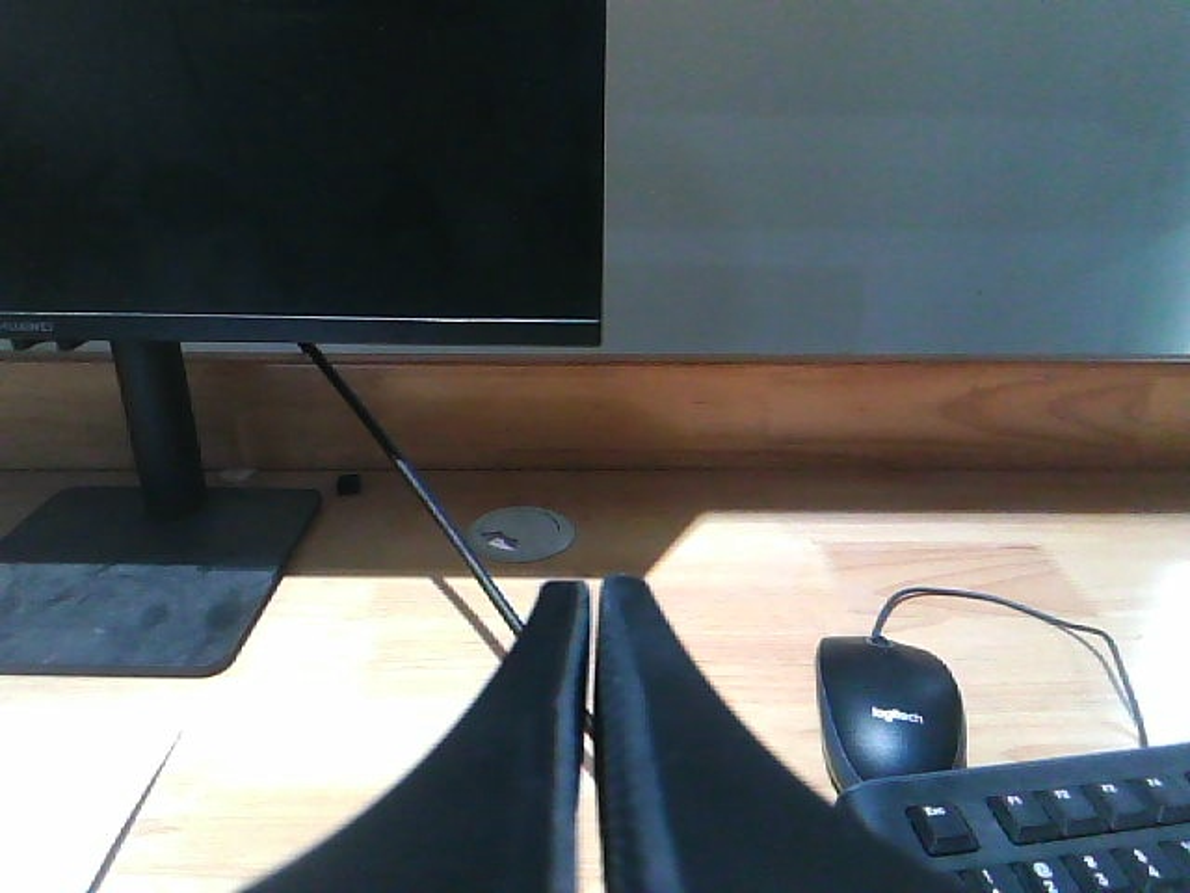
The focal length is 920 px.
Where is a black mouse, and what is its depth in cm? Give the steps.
Location: (891, 704)
Edges: (821, 715), (960, 698)
Size in pixels = √((960 - 821)² + (715 - 698)²) = 140 px
Actual size ≈ 6.1 cm
Distance = focal length × actual size / size in pixels = 920 × 6.1 / 140 = 40.1 cm
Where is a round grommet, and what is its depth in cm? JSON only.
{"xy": [521, 536], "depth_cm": 58.0}
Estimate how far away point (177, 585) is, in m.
0.512
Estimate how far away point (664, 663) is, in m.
0.094
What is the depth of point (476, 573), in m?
0.436
